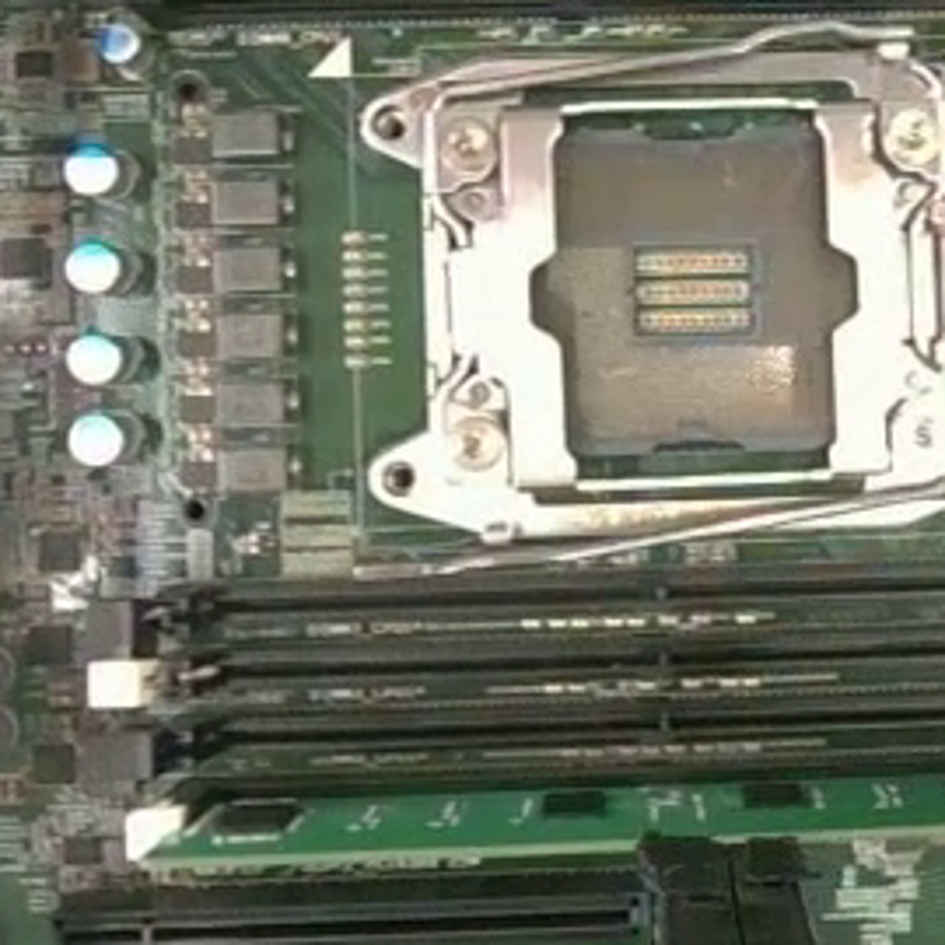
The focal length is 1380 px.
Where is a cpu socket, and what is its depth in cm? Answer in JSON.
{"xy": [687, 253], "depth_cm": 21.8}
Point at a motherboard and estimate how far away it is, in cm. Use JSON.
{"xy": [558, 299], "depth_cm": 21.7}
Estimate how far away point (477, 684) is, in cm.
21.7
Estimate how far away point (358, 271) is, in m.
0.219
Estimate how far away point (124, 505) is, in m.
0.217
